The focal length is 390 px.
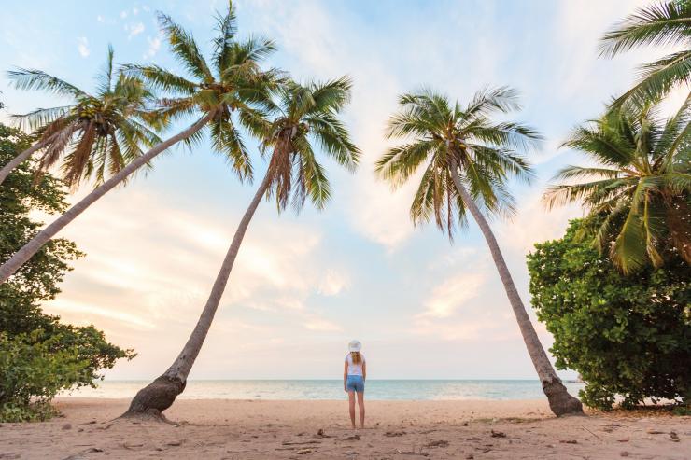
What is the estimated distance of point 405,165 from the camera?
1447 centimetres

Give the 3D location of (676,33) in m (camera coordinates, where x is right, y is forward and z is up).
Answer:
(7.70, 9.12, 4.59)

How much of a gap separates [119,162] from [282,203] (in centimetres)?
683

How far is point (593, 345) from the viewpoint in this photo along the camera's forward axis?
10.3m

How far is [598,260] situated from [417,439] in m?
8.10

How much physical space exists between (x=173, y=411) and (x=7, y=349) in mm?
5280

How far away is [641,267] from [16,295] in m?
18.7

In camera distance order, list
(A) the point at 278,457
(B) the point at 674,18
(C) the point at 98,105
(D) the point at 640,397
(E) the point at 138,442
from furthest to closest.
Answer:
(C) the point at 98,105
(D) the point at 640,397
(B) the point at 674,18
(E) the point at 138,442
(A) the point at 278,457

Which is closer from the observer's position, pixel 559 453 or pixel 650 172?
pixel 559 453

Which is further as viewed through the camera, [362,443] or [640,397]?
[640,397]

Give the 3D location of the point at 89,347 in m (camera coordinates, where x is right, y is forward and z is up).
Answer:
(-9.05, 13.84, -4.16)

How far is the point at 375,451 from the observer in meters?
4.77

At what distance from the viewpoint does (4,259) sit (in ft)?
42.5

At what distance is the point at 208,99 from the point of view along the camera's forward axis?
1165 centimetres

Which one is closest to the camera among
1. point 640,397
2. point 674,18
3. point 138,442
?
point 138,442

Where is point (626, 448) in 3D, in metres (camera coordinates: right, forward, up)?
(3.54, 4.95, -2.76)

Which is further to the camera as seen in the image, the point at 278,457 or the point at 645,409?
the point at 645,409

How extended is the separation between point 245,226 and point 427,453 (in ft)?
26.9

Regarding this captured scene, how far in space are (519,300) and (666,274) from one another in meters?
3.72

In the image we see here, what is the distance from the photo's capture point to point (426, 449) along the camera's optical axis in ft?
16.1

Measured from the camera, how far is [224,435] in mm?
6191

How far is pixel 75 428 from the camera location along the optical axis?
6.67 metres

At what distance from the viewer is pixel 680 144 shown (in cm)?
856
